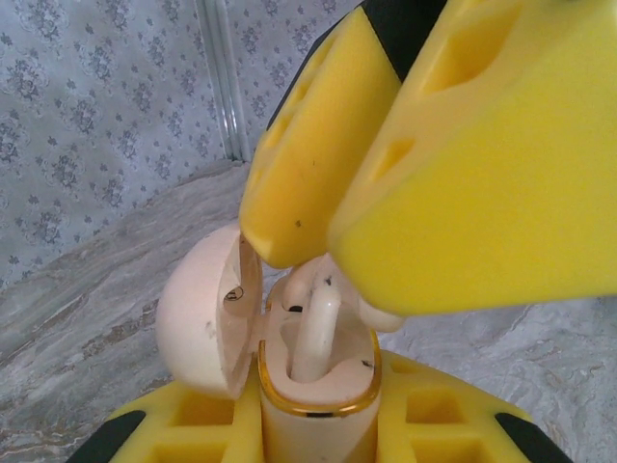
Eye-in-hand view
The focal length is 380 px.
> In this picture, how far from the camera is the charging case at pixel (318, 391), in centimeters?
6.4 centimeters
> By what amount is pixel (48, 361) deeper than pixel (485, 270), in centimeters?
34.1 centimeters
> Say how far pixel (48, 361) is from the charging case at pixel (318, 391). (Unit: centimeters)
43.2 centimeters
> How much more remote from the camera is pixel (47, 156) than pixel (298, 233), in centimeters?
45.3 centimeters
> Please report the distance between the lens and pixel (456, 339). (Unit: centimeters)
37.4 centimeters
